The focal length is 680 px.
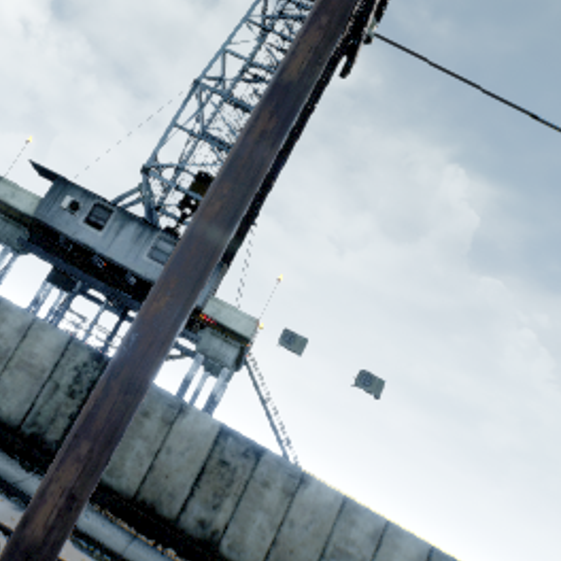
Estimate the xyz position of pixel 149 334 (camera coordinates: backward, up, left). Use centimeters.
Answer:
(-299, -23, 58)

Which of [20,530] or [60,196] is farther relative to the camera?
[60,196]

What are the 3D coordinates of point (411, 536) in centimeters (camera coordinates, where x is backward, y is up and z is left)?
(-1914, -643, -321)

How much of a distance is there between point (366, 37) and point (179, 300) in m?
2.50

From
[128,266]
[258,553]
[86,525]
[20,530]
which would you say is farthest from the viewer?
[128,266]

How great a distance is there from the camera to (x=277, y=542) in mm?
18814

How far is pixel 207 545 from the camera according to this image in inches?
734

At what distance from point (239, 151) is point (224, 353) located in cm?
2162

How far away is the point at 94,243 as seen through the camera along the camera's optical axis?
2344cm

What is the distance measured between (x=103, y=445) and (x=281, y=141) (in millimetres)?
1602

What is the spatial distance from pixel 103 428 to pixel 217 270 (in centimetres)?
2080

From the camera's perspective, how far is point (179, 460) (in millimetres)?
18969

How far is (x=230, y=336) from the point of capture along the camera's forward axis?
24.5 m

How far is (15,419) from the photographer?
18757 mm

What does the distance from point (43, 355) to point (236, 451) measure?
19.7 ft

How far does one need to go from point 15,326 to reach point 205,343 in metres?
7.26

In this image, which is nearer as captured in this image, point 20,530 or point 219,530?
point 20,530

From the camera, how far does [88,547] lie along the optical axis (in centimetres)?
1540

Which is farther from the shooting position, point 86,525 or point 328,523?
point 328,523

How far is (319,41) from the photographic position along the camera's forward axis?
10.9 feet

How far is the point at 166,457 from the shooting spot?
18.9 m

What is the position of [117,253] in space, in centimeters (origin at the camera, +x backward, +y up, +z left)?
(-2343, 98, 577)

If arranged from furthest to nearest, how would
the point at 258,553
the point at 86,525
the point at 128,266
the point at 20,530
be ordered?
the point at 128,266, the point at 258,553, the point at 86,525, the point at 20,530
